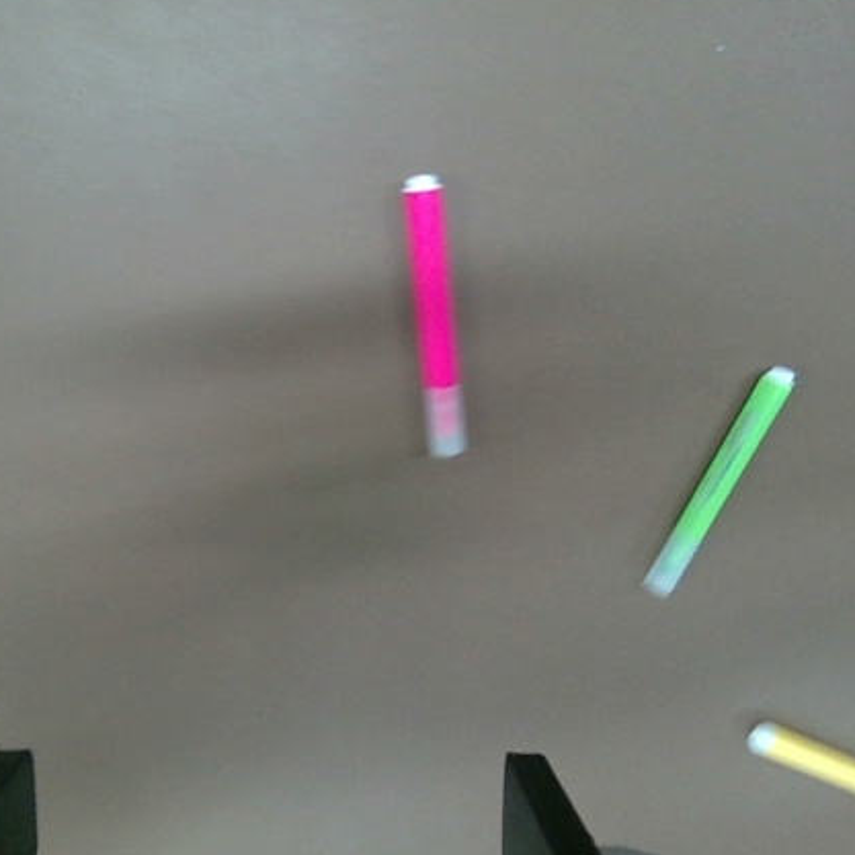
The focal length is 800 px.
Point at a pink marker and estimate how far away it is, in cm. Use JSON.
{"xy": [423, 193], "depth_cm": 35.7}
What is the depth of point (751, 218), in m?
0.379
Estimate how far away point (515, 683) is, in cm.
46.2
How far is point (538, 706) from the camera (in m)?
0.469
